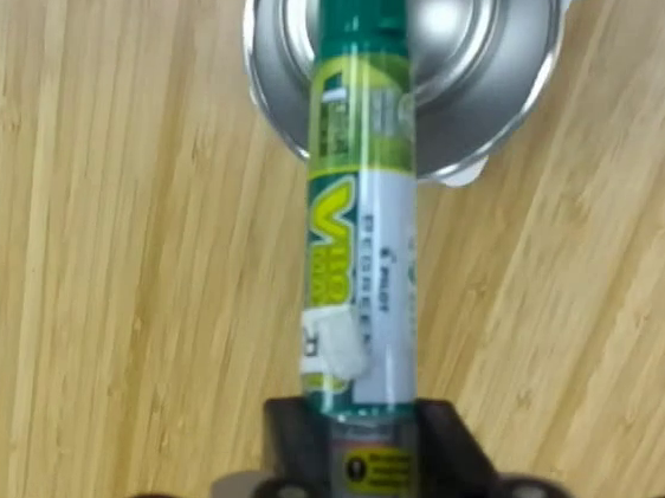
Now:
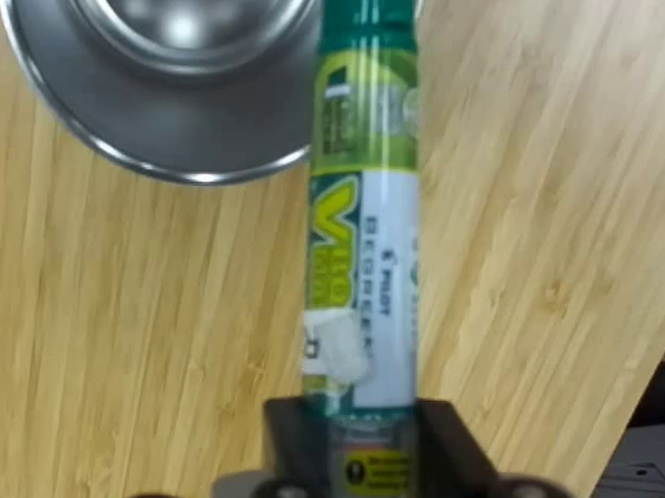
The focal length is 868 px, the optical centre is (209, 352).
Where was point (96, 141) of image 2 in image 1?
[303, 153]
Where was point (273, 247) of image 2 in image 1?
[437, 262]
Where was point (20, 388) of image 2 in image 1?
[214, 368]
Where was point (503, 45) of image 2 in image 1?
[652, 97]
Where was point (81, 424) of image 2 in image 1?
[261, 404]
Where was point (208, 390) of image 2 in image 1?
hidden
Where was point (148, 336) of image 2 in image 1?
hidden
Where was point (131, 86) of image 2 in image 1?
hidden
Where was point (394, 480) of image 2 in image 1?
on the gripper
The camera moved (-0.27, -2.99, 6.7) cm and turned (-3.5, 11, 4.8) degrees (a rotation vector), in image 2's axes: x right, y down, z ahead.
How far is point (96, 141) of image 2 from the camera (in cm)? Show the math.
Match in image 1: (303, 153)
Lens distortion: small
With the camera's turn undone = (303, 153) rotated by (3.5, -11, -4.8) degrees = (117, 96)
Parallax in y = 96 − 141 = -45 px
Pixels from centre = 96 − 352 = -256 px
Depth = (focal length × move down − pixels from centre × move ahead) / parallax = (868 × (-2.99) − (-256) × 6.7) / (-45) = (-2595.32 − (-1715.2)) / (-45) = -880.12 / (-45) = 19.6 cm
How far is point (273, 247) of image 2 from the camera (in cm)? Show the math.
Match in image 1: (437, 262)
Lens distortion: small
With the camera's turn undone = (437, 262) rotated by (3.5, -11, -4.8) degrees = (256, 200)
Parallax in y = 200 − 247 = -47 px
Pixels from centre = 200 − 352 = -152 px
Depth = (focal length × move down − pixels from centre × move ahead) / parallax = (868 × (-2.99) − (-152) × 6.7) / (-47) = (-2595.32 − (-1018.4)) / (-47) = -1576.92 / (-47) = 33.6 cm
